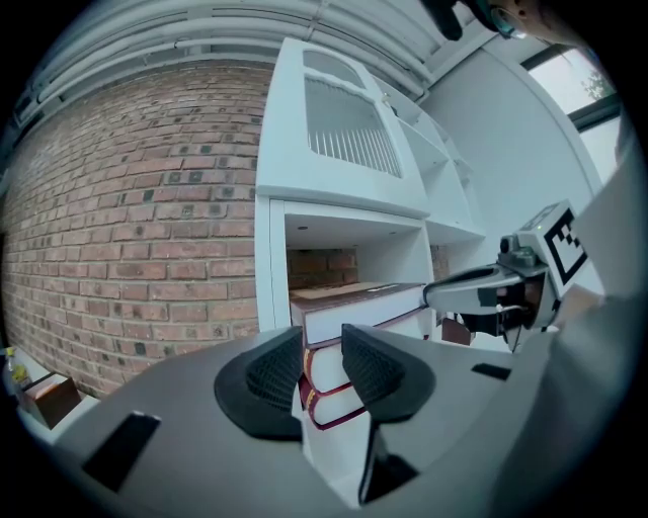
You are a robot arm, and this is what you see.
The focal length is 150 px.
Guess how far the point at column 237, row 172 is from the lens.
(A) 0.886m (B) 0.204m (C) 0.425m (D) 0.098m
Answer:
C
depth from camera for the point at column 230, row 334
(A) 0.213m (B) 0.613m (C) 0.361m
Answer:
C
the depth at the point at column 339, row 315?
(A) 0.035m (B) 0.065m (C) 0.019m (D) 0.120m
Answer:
D
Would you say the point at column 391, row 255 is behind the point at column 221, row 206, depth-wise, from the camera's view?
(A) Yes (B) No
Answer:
B
